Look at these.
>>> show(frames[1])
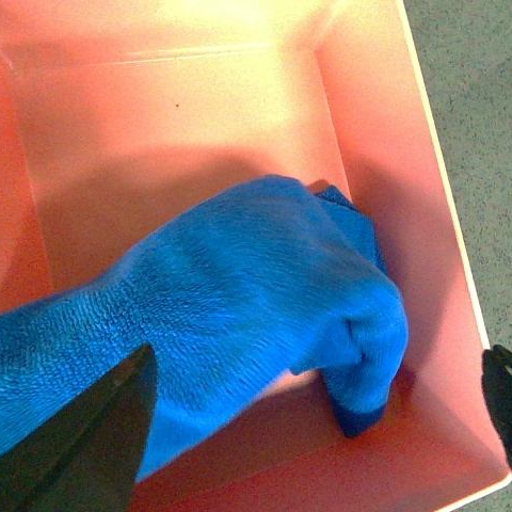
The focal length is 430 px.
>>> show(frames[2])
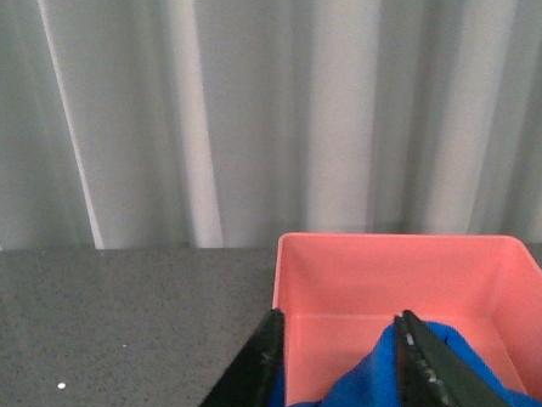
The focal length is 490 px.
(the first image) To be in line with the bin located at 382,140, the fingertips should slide 2.3 inches to the right.
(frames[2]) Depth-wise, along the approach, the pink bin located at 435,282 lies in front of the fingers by 13.3 inches.
